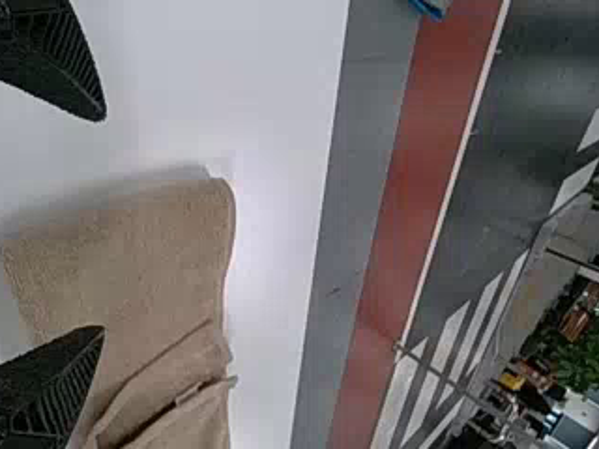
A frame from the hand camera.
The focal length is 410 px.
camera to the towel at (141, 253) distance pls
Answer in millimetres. 303
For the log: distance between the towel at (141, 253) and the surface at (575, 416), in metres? 10.840
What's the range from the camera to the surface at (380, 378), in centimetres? 351.9
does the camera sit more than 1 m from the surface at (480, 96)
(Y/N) Y
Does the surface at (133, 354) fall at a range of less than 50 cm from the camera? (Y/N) Y
